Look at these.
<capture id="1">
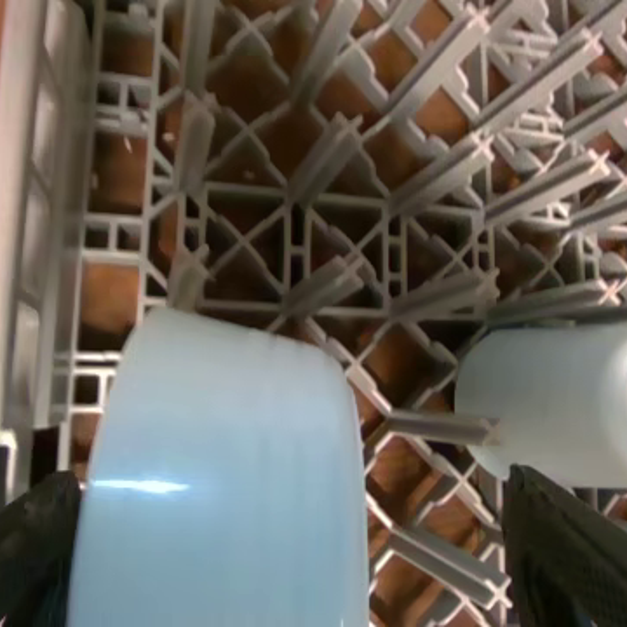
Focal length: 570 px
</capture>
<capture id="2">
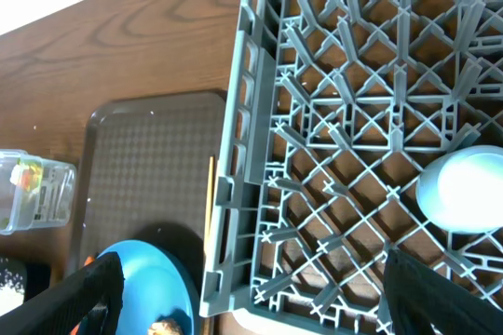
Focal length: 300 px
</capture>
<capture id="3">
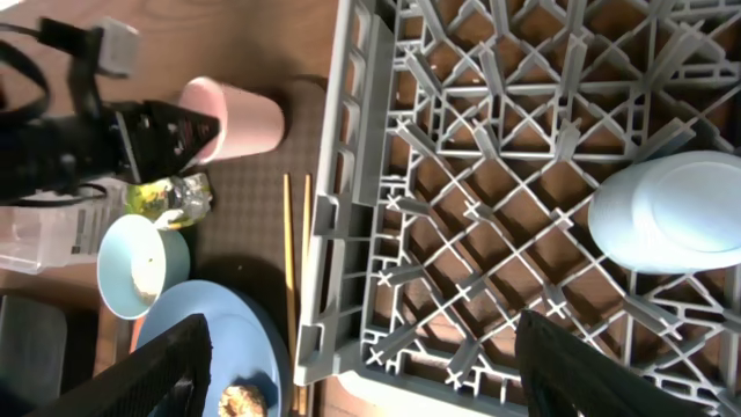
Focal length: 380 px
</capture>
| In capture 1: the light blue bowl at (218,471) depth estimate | 8.4 cm |
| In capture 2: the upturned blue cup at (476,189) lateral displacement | Right: 15.2 cm |
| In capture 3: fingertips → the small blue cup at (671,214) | 17.6 cm |
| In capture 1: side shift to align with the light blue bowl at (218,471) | Left: 1.2 cm |
